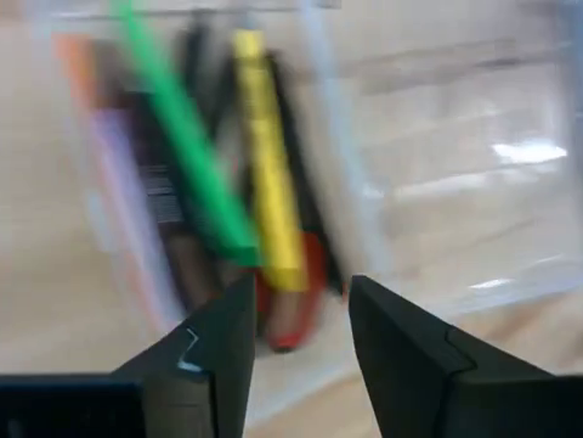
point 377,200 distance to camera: 27.9 cm
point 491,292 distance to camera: 34.2 cm
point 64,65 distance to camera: 17.5 cm
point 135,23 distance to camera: 19.1 cm
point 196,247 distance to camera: 19.9 cm
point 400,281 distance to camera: 28.9 cm
